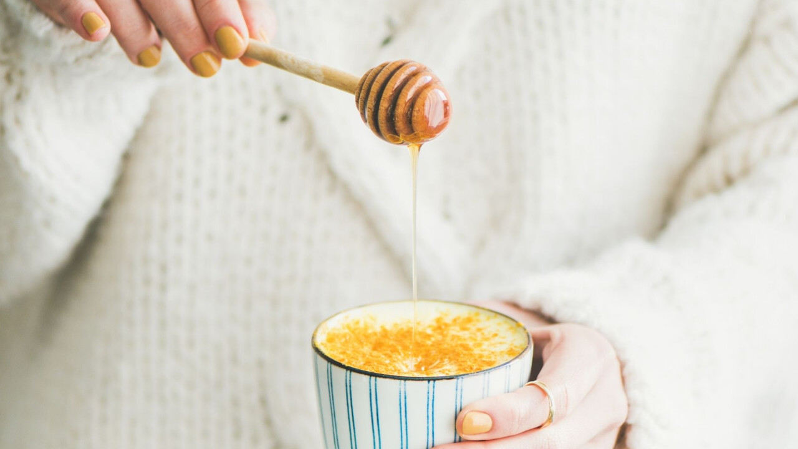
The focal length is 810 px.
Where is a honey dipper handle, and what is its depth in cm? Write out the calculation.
Location: (302, 66)
Edges: (247, 47), (356, 86)
Apparent size = √((356 - 247)² + (86 - 47)²) = 116 px
Actual size ≈ 4.4 cm
Depth = focal length · actual size / apparent size = 810 · 4.4 / 116 = 30.7 cm
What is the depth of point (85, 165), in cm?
42.5
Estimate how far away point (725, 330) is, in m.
0.391
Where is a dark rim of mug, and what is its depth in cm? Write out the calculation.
Location: (419, 378)
Edges: (310, 344), (530, 344)
Apparent size = 530 - 310 = 220 px
Actual size ≈ 8.2 cm
Depth = focal length · actual size / apparent size = 810 · 8.2 / 220 = 30.2 cm
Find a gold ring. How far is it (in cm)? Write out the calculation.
Location: (548, 398)
Edges: (538, 380), (550, 424)
Apparent size = √((550 - 538)² + (424 - 380)²) = 46 px
Actual size ≈ 1.7 cm
Depth = focal length · actual size / apparent size = 810 · 1.7 / 46 = 29.9 cm
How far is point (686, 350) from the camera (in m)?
0.373
